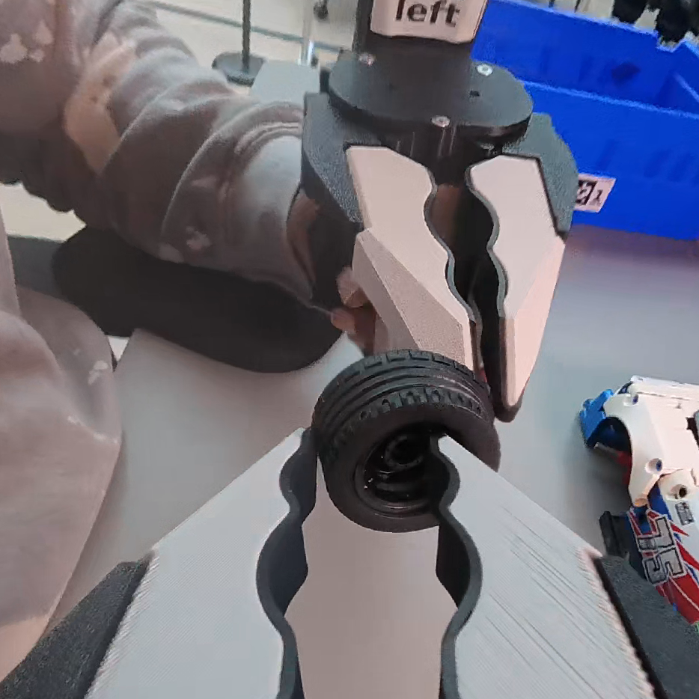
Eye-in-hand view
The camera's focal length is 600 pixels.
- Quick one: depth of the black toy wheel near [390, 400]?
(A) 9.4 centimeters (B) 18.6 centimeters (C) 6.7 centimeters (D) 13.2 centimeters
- D
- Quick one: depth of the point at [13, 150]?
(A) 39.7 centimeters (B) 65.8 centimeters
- A
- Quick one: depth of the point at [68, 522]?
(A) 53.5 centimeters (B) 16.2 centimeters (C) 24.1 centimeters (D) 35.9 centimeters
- C
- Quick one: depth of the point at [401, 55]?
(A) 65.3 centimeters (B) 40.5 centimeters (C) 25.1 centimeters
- C
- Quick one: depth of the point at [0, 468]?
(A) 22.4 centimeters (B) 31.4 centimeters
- A
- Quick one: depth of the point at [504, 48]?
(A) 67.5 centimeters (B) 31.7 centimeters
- A
